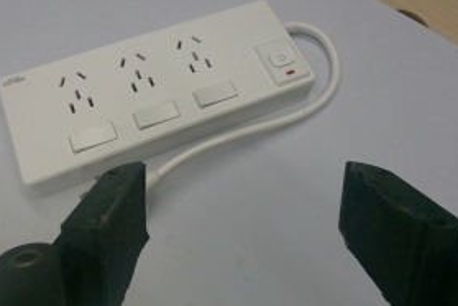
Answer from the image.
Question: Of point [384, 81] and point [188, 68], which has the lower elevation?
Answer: Point [384, 81]

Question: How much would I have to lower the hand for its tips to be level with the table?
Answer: 13.1 centimeters

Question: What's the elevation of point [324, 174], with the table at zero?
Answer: 0.0 centimeters

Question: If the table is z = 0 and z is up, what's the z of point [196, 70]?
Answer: 2.4 centimeters

